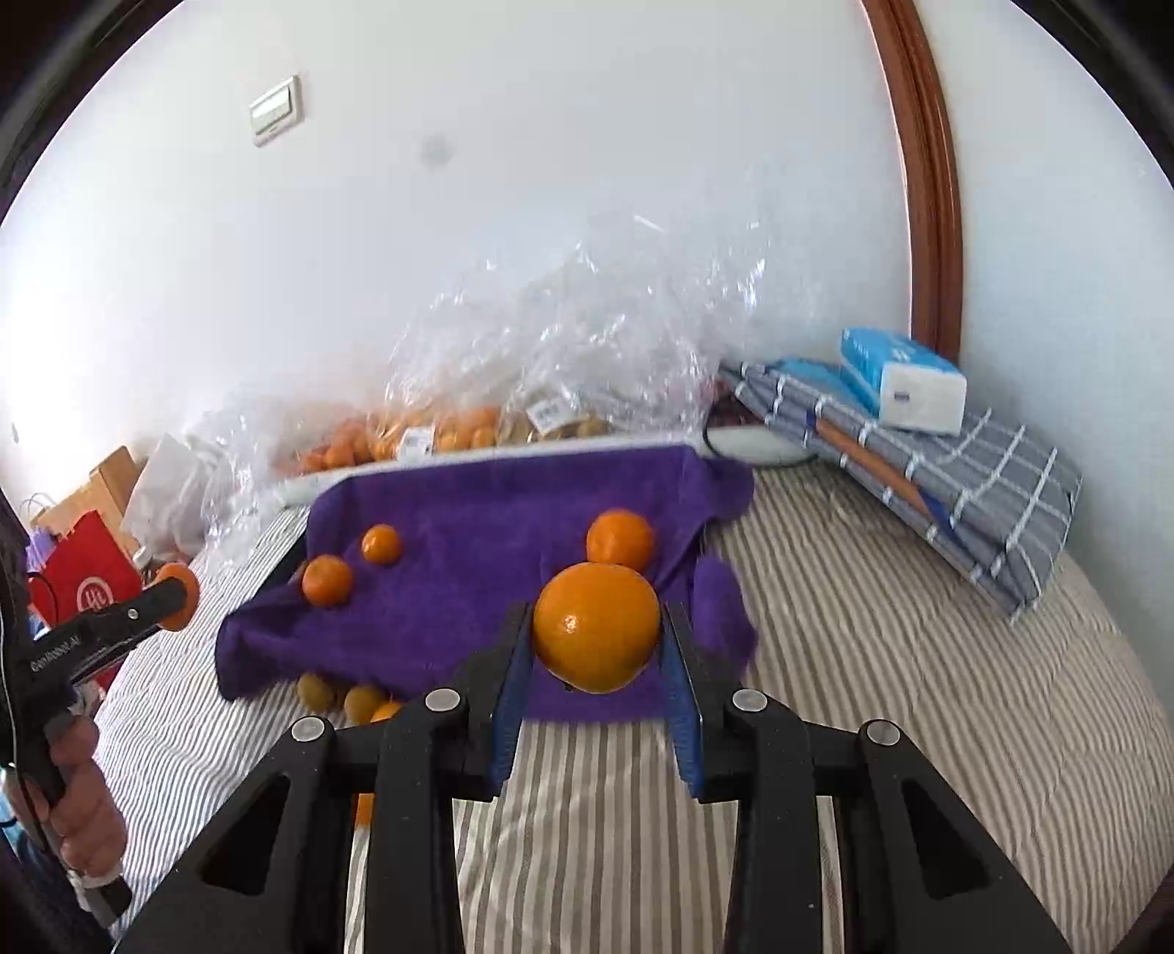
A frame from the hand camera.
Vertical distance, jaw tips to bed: 10 centimeters
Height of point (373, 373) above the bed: 9 centimeters
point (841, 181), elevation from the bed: 26 centimeters
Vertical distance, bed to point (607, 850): 0 centimeters
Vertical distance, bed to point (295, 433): 8 centimeters
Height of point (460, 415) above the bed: 4 centimeters
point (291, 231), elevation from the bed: 32 centimeters
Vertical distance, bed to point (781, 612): 0 centimeters
